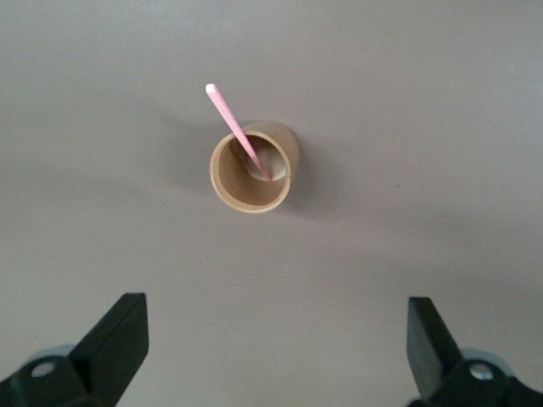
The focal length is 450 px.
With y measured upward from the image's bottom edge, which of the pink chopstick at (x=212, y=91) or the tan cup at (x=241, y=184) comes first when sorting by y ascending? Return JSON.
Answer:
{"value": "the tan cup"}
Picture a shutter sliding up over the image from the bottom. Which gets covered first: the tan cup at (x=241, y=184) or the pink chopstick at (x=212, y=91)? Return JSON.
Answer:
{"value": "the tan cup"}
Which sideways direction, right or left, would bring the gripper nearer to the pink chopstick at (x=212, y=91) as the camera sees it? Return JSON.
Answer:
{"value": "left"}
